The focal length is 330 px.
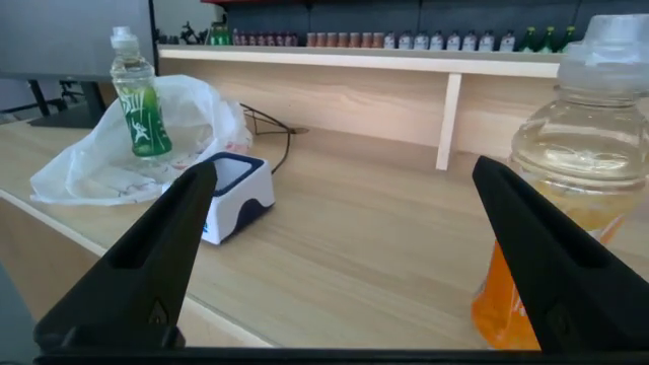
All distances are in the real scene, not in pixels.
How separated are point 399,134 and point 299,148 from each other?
0.677 feet

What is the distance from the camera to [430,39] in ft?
6.48

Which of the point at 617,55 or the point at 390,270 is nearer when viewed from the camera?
the point at 617,55

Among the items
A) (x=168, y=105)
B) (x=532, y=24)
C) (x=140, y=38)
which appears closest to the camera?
(x=168, y=105)

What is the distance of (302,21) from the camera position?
7.565 ft

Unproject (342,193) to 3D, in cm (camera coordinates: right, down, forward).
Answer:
(2.9, 1.8, 50.4)

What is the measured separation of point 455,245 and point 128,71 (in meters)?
0.57

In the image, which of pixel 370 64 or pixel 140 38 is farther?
pixel 140 38

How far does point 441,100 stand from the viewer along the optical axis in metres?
0.61

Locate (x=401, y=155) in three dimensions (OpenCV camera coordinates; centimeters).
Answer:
(14.5, -4.8, 62.1)

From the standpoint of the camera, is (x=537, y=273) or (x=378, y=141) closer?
(x=537, y=273)

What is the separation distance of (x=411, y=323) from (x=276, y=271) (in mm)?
146

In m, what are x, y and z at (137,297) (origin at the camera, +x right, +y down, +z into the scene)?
(-0.038, 0.024, 0.068)

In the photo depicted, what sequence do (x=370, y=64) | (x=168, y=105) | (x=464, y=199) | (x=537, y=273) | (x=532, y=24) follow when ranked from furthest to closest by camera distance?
(x=532, y=24) → (x=168, y=105) → (x=370, y=64) → (x=464, y=199) → (x=537, y=273)

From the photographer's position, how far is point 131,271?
0.241 ft

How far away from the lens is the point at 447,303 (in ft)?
1.01

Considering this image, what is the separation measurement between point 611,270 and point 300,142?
2.141 feet

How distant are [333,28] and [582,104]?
90.93 inches

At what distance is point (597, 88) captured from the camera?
16.2cm

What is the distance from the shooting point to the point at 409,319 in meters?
0.29

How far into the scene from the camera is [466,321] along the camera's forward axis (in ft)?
0.95

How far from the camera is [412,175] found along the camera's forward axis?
0.54 meters

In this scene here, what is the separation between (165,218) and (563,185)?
190mm
